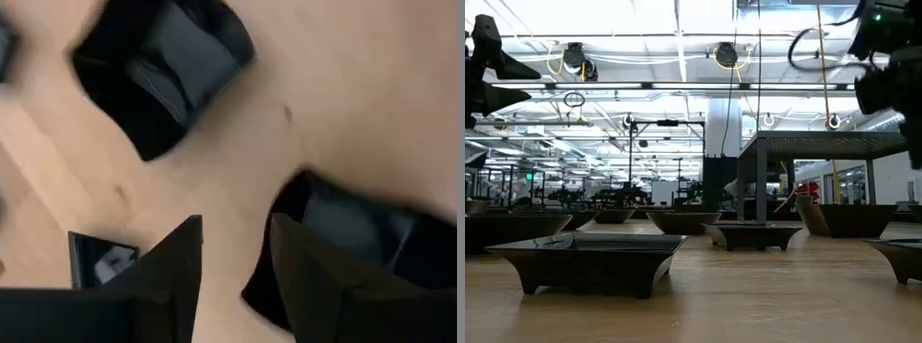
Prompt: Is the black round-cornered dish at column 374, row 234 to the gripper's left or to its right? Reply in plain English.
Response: Right!

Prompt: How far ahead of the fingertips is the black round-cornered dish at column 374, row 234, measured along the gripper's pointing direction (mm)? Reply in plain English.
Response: 46 millimeters along the approach axis.

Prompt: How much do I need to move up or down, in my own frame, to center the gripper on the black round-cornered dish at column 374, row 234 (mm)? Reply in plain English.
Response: A correction of 32 millimeters down.

